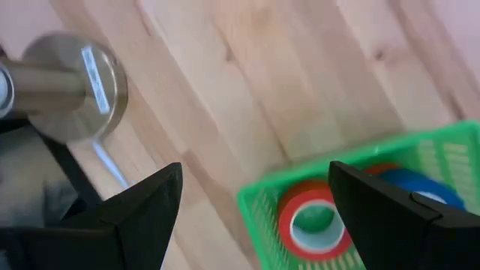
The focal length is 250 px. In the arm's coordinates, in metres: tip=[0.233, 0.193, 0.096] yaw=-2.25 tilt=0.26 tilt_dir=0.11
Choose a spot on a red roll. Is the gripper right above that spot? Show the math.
Red roll: at (315, 218)
Where the gripper would land: (274, 134)
Offset right in the picture ≈ 0.037 m
Offset up in the picture ≈ -0.072 m
Picture right, in the arm's axes = (cos(yaw), sin(yaw)) = (cos(-2.25), sin(-2.25)) = (-0.628, -0.778)
Picture up, in the arm's axes = (-sin(yaw), cos(yaw)) = (0.778, -0.628)
Move = offset right × picture right + offset up × picture up = 0.037 × (-0.628, -0.778) + (-0.072) × (0.778, -0.628) = (-0.079, 0.016) m
Target = tip + move = (0.233, 0.193) + (-0.079, 0.016) = (0.154, 0.209) m
Distance to move = √((-0.079)² + 0.016²) = 0.081 m
Lined up (within 0.02 m)? 0.081 ≥ 0.02, so no
